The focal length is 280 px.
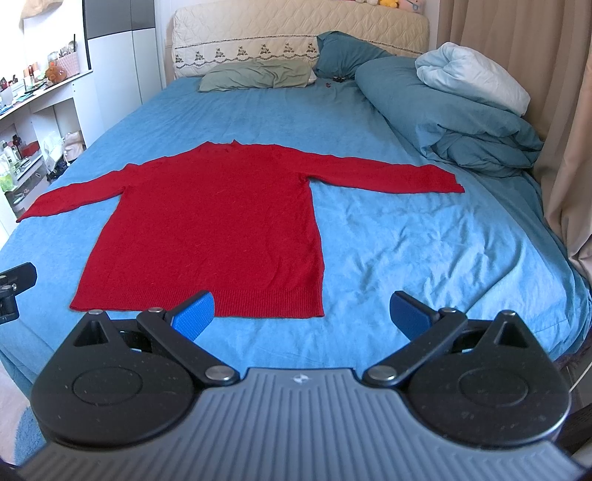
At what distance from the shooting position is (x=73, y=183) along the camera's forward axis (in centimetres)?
63.5

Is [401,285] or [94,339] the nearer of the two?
[94,339]

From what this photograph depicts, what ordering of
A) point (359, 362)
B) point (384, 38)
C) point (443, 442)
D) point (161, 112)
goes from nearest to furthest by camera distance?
1. point (443, 442)
2. point (359, 362)
3. point (161, 112)
4. point (384, 38)

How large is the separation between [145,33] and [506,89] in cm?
200.1

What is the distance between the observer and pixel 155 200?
57.6 cm

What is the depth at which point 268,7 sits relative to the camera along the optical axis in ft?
4.32

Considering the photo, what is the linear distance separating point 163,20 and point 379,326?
222.3 cm

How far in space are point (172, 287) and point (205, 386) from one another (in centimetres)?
38.6

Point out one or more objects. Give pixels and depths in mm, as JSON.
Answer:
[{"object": "rolled duvet", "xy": [455, 110], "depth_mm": 680}, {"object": "ribbed hem", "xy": [258, 302], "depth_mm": 390}]

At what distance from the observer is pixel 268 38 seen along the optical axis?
1.43 meters

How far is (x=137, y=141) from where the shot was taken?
0.88 metres

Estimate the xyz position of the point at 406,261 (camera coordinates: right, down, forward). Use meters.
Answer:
(0.188, 0.045, 0.464)

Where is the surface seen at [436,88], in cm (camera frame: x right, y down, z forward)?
(47.2, -51.4, 77.4)

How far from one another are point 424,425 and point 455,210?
654 millimetres

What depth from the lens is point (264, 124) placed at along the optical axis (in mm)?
979

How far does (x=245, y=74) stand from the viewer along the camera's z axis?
1.36 metres

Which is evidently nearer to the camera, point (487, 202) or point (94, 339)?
point (94, 339)

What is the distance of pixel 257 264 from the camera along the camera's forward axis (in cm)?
44.0
